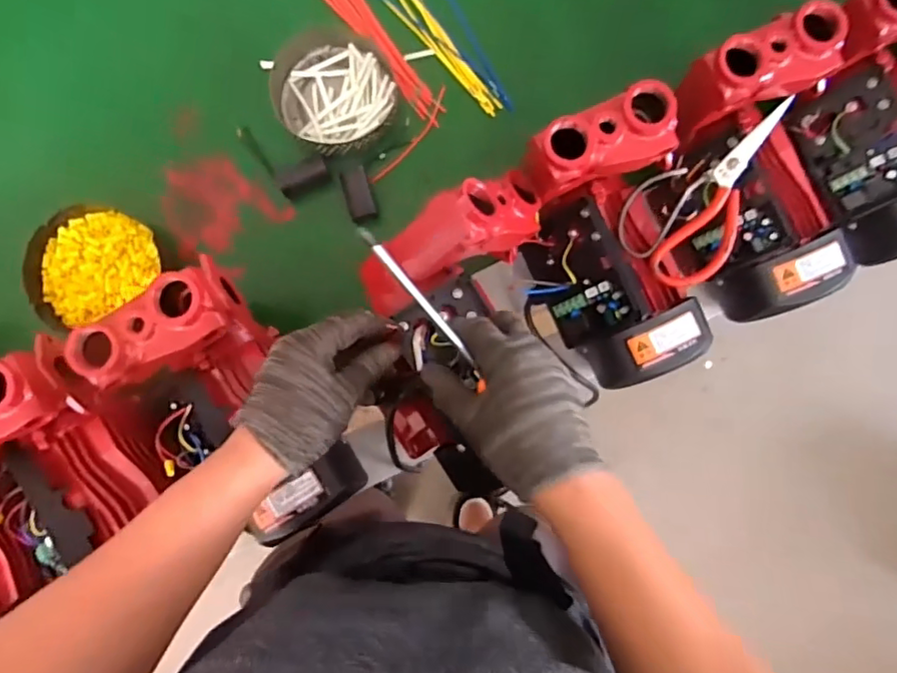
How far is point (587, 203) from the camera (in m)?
0.492
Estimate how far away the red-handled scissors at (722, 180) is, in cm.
52.6
